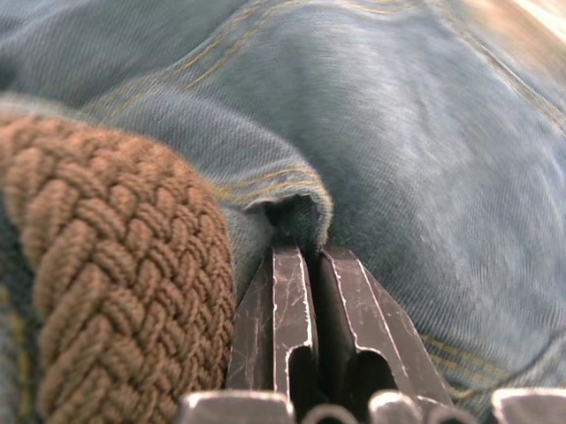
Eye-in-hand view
More than 28 mm between the camera and the belt at (115,265)? Reply YES or NO.

YES.

is the spot at pixel (135,315) more distant from the lens than the spot at pixel (316,201)
Reply YES or NO.

NO.

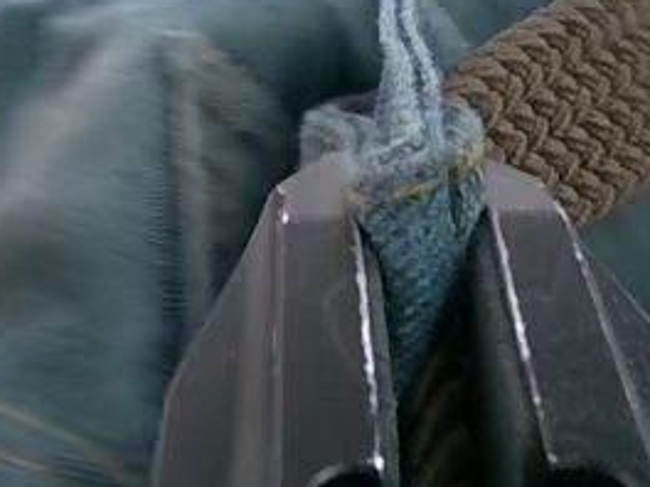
More than 200 mm between the camera and the spot at pixel (449,190)? Reply YES or NO.

NO.

is the belt at (592,75) more distant from the lens than the spot at pixel (547,335)
Reply YES or NO.

YES.

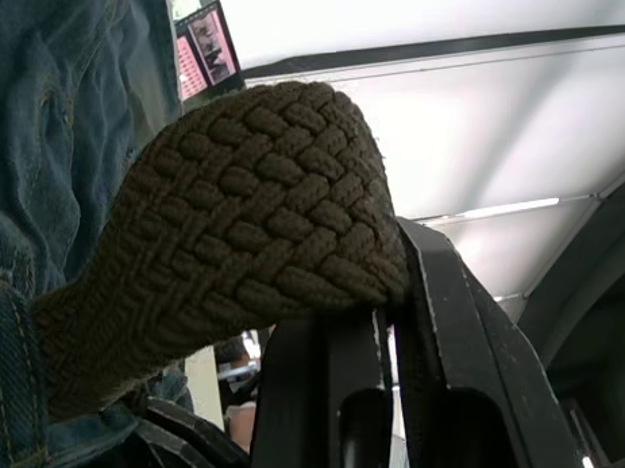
More than 100 mm between the camera and the braided belt at (243,231)? Reply YES or NO.

NO.

is the spot at pixel (45,88) more distant from the lens than the spot at pixel (357,256)
Reply YES or NO.

YES.

